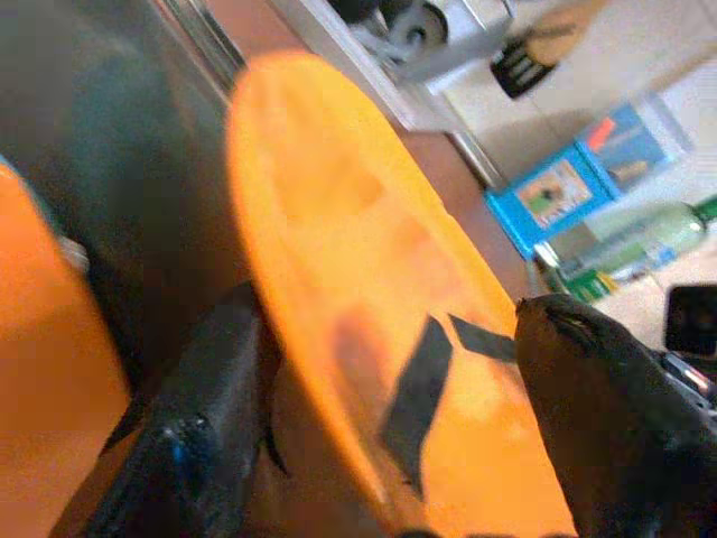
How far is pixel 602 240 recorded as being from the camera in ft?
2.251

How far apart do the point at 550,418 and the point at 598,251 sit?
25.54 inches

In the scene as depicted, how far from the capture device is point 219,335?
0.071 meters

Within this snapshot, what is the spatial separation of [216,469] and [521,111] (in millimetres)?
763

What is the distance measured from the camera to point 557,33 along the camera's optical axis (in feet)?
2.079

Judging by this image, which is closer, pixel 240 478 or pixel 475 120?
pixel 240 478

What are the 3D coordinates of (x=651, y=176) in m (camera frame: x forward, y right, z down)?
(0.605, 0.388, -0.129)

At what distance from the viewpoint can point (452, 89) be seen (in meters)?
0.750

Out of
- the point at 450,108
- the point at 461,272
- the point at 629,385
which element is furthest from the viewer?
the point at 450,108

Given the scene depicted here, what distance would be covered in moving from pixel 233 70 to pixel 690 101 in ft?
2.165

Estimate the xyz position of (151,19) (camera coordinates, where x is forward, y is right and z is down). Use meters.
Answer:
(0.175, -0.083, -0.099)

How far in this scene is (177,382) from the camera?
65 mm

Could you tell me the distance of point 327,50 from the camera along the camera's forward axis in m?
0.316

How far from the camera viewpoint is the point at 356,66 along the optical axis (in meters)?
0.314

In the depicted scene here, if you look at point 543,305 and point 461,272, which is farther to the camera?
point 461,272

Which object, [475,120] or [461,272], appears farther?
[475,120]

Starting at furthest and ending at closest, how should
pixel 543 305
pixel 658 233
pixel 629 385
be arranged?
pixel 658 233 > pixel 543 305 > pixel 629 385

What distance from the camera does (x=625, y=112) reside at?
0.591 m

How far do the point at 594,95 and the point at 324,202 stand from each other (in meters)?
0.678

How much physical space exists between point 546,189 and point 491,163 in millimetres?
157

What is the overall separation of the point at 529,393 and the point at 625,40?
0.712 metres

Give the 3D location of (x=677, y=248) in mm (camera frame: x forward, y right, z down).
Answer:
(610, 426, -33)

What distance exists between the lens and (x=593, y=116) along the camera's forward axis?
2.214 ft
